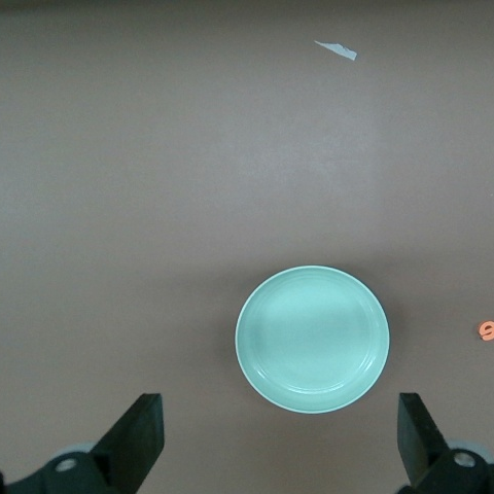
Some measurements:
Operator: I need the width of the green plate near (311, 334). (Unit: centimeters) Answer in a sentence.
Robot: The breadth of the green plate near (311, 334) is about 19.6 centimeters.
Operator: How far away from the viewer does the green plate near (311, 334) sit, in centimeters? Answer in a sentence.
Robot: The z-distance from the camera to the green plate near (311, 334) is 53.0 centimeters.
